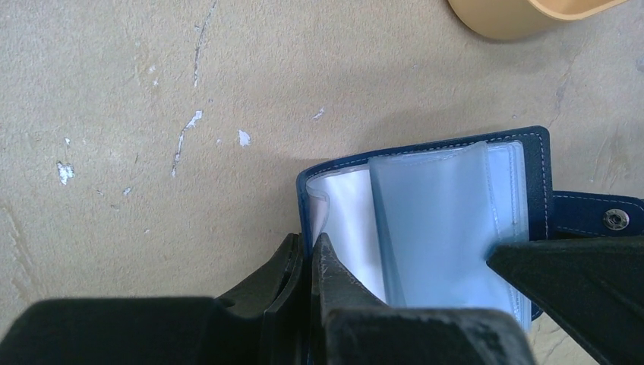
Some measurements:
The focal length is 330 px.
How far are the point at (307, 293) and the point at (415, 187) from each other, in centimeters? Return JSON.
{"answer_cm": 7.2}
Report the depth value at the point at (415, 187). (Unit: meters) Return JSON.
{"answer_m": 0.145}
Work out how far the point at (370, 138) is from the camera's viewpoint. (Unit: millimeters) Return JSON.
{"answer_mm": 164}
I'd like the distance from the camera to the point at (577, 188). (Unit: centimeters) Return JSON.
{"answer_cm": 21.1}
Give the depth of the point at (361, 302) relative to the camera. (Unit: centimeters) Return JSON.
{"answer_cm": 7.5}
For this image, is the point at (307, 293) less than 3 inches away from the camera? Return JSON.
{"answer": false}
